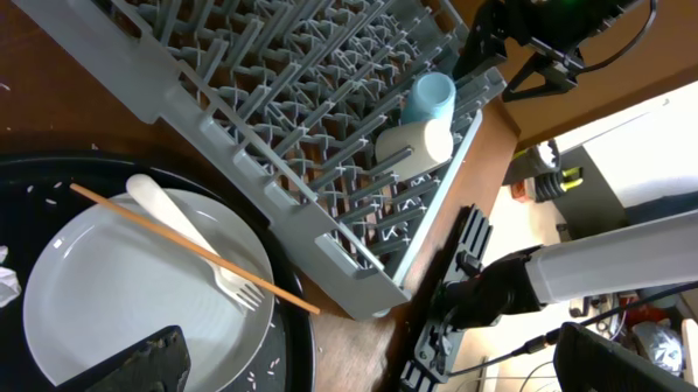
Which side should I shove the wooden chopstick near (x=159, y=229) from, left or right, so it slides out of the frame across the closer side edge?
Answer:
right
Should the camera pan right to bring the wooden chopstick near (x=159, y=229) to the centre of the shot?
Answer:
no
